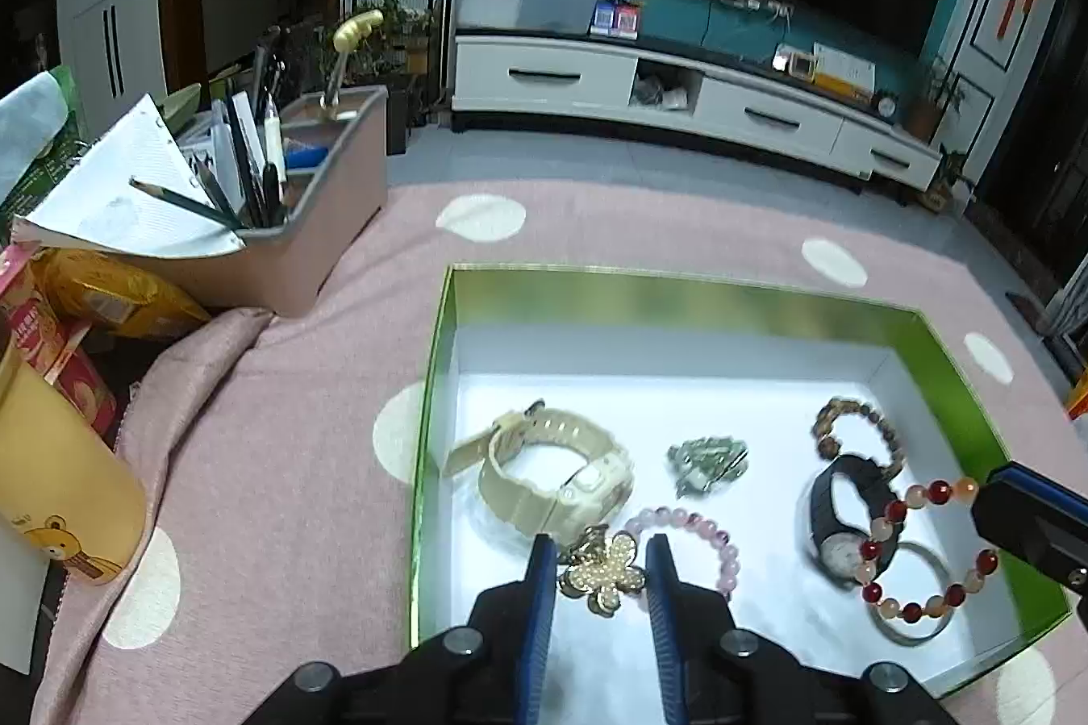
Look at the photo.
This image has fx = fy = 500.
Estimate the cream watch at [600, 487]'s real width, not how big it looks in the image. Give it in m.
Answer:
It's about 0.06m across.
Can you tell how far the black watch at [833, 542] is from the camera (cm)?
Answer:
Looks like 21cm.
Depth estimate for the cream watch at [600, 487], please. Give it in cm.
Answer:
About 19cm from the camera.
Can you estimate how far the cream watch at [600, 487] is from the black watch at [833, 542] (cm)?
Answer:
I'd say 12cm.
